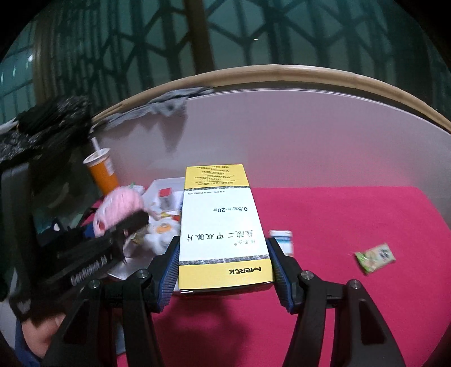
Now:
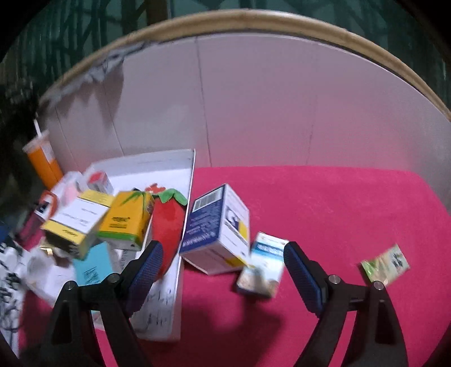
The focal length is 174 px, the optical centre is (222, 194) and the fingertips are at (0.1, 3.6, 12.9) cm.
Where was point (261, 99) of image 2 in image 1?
[287, 137]
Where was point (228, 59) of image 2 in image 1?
[265, 106]
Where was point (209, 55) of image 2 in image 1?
[252, 102]
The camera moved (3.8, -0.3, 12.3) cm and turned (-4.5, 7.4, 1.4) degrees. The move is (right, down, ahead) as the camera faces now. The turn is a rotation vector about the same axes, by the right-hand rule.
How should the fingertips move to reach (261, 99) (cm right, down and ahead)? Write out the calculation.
In image 1: (287, 137)
Lens distortion: too large to triangulate
Depth by eye ≈ 24.6 cm
Right of the camera ≈ 6.2 cm
Down from the camera ≈ -15.2 cm
Offset = (right, down, depth) - fingertips = (6.2, -15.2, 24.6) - (0.1, 3.6, 12.9) = (6.1, -18.8, 11.7) cm
Would closing now pinch that exact spot? no
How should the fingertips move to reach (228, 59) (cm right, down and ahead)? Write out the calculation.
In image 1: (265, 106)
Lens distortion: too large to triangulate
Depth by eye ≈ 20.7 cm
Right of the camera ≈ 0.8 cm
Down from the camera ≈ -20.5 cm
Offset = (right, down, depth) - fingertips = (0.8, -20.5, 20.7) - (0.1, 3.6, 12.9) = (0.7, -24.1, 7.8) cm
Would closing now pinch that exact spot? no
